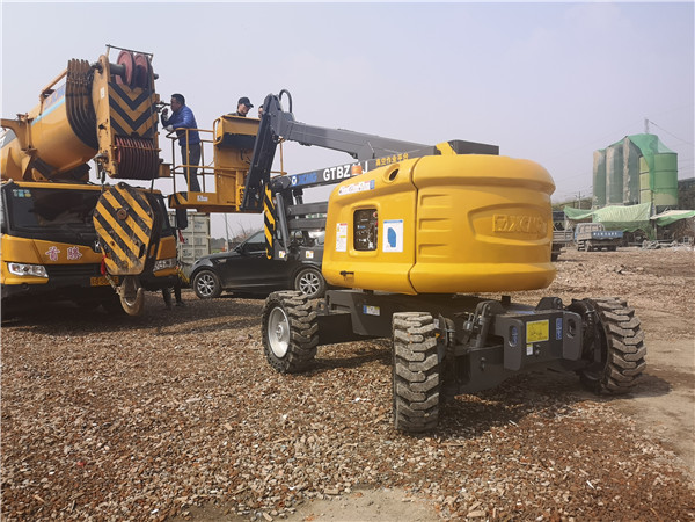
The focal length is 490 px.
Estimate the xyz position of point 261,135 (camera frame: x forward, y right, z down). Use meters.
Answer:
(7.81, -1.36, -1.98)

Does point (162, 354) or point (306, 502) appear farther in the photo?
point (162, 354)

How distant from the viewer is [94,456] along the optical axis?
130 inches

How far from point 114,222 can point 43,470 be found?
4373 millimetres

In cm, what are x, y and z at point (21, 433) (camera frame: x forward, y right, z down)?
(367, -242, 128)

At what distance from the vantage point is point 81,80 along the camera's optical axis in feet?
24.3

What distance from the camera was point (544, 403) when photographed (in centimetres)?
421

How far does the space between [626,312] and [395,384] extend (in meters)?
2.22

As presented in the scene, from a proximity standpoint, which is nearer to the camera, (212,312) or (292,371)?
(292,371)

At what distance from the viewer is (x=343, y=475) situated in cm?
304

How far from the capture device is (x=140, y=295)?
22.3 ft

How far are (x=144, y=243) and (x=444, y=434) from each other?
4968mm

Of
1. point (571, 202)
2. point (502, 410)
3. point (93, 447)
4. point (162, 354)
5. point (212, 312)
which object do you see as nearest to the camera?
point (93, 447)

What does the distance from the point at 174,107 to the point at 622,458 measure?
7.91 meters

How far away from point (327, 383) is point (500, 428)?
1720 mm

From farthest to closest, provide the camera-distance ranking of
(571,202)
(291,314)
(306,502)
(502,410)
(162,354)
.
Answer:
(571,202), (162,354), (291,314), (502,410), (306,502)

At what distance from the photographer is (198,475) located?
3.04 meters

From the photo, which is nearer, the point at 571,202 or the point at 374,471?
the point at 374,471

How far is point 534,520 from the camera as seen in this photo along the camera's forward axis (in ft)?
8.37

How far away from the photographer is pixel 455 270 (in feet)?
12.4

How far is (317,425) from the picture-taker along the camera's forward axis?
12.3 ft

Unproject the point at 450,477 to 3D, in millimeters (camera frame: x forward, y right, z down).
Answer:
(2994, 620, 1307)

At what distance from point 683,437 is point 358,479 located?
239 centimetres
